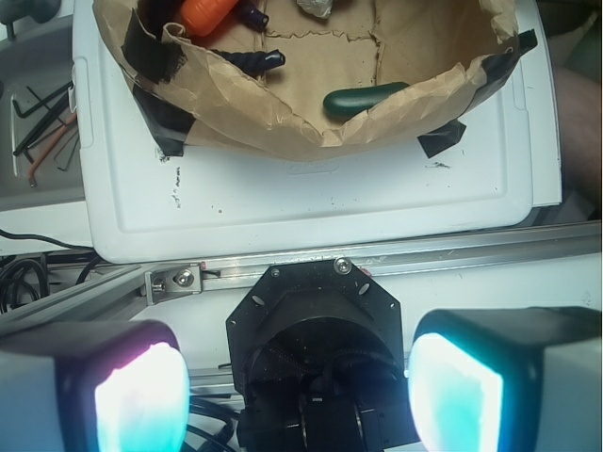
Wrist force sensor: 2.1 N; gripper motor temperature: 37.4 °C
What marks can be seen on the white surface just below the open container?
There are small dark smudges and scuff marks on the white surface.
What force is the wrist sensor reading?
2.1 N
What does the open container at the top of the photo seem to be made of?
Brown paper or cardboard
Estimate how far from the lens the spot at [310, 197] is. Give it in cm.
28.5
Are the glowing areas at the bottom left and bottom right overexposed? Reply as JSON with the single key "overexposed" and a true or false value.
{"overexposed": true}
